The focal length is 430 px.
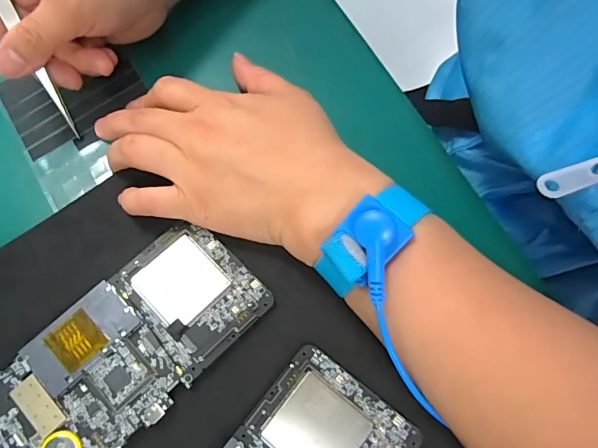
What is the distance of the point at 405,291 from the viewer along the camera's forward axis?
0.601 ft

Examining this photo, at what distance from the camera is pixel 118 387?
20.4cm

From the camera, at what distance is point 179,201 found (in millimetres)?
228

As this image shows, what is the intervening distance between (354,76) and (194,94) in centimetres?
11.6

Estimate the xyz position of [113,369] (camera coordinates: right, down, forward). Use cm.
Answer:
(-9.7, 7.6, 20.7)

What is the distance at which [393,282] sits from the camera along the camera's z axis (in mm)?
185

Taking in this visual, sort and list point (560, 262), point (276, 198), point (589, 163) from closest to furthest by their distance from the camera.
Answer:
point (589, 163), point (276, 198), point (560, 262)

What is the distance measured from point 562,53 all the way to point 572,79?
0.045 feet

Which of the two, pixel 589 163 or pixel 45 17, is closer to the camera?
pixel 589 163

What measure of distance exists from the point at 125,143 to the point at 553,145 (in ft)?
0.666

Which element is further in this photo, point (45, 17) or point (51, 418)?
point (45, 17)

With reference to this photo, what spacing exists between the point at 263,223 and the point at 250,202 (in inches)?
0.51

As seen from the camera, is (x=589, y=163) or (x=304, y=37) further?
(x=304, y=37)

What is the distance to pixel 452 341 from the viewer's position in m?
0.173

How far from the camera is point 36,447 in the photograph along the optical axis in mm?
187

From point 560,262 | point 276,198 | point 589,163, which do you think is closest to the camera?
point 589,163

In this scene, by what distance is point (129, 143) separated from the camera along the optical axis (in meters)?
0.228

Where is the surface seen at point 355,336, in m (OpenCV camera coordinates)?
(0.029, 0.060, 0.227)

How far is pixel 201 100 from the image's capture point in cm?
24.0

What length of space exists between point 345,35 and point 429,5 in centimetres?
108.2

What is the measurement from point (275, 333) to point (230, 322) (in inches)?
0.99

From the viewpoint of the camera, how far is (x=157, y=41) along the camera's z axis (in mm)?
295

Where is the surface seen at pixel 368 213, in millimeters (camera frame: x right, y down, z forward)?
(28, -4, 188)
